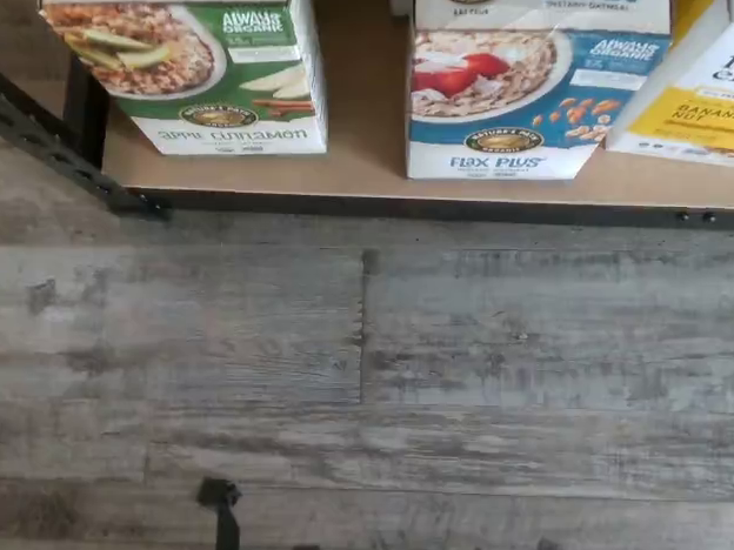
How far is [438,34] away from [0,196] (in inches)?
18.44

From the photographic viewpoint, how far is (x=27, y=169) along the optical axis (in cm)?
64.3

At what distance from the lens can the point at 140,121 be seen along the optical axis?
47.9cm

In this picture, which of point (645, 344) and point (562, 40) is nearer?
point (562, 40)

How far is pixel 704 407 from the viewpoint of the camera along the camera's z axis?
0.583m

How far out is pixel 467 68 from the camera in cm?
37.7

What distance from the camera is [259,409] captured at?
1.969ft

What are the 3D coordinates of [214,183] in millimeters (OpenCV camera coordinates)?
(-117, -70, 549)

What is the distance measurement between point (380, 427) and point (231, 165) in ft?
0.806

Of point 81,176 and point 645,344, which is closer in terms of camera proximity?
point 81,176

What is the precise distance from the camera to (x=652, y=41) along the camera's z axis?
343 millimetres

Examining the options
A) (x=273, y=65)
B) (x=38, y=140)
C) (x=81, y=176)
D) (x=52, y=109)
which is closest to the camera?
(x=273, y=65)

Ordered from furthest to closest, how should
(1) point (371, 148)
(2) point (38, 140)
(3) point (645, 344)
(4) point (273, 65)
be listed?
(3) point (645, 344) → (1) point (371, 148) → (2) point (38, 140) → (4) point (273, 65)

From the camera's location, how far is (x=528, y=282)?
0.606 meters

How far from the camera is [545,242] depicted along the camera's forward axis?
61.1 centimetres

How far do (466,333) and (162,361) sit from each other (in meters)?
0.261

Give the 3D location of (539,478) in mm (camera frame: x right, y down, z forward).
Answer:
(142, 168, 581)

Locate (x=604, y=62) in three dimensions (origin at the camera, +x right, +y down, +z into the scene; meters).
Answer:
(0.122, -0.109, 0.366)

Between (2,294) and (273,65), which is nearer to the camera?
(273,65)

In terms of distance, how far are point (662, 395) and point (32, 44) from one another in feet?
2.084

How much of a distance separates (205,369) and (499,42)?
381mm

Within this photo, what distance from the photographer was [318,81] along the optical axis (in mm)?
477

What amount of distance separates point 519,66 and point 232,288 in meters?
0.335
